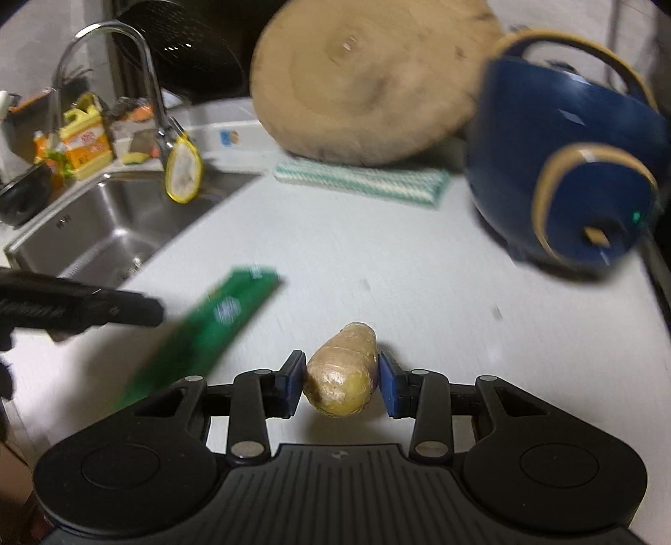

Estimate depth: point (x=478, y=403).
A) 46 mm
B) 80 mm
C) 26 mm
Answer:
B)
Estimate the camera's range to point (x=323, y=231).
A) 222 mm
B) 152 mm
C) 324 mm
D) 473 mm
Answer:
C)
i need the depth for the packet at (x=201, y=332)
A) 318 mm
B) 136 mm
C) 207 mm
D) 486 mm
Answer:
C)
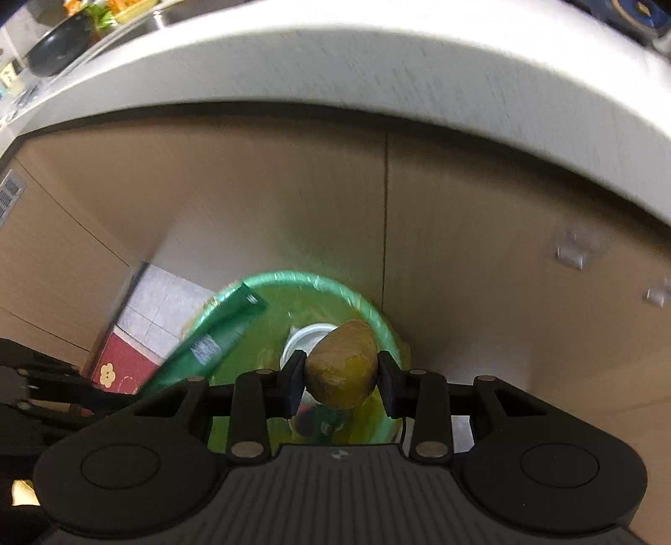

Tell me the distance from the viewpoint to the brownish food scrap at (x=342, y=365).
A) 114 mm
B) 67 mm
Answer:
A)
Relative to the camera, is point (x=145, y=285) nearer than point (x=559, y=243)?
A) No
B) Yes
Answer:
A)
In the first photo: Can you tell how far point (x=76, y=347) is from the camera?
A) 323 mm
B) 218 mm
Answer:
B)
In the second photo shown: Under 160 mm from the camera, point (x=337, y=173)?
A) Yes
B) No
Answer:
B)
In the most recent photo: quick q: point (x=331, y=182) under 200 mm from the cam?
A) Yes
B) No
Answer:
B)
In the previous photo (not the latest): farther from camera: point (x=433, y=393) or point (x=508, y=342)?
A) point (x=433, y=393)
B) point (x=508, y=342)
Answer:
B)
